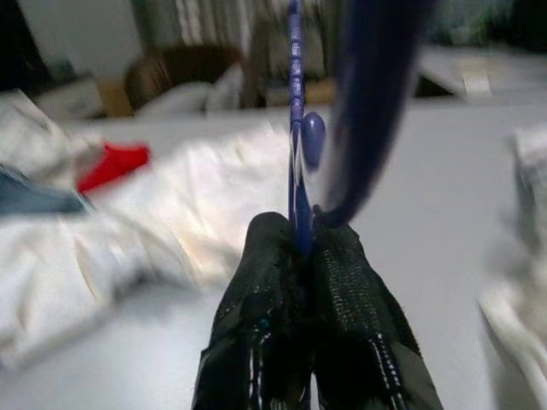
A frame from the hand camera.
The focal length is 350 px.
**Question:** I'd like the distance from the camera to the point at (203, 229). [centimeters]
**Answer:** Its depth is about 32 cm.

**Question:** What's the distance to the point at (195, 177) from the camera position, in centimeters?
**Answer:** That's 40 cm.

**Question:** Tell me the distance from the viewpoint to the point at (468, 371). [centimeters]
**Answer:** About 21 cm from the camera.

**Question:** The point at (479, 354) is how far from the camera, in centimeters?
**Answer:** It's about 22 cm away.

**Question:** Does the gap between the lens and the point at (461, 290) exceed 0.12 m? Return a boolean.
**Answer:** true

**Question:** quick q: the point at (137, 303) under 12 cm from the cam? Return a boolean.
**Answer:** false

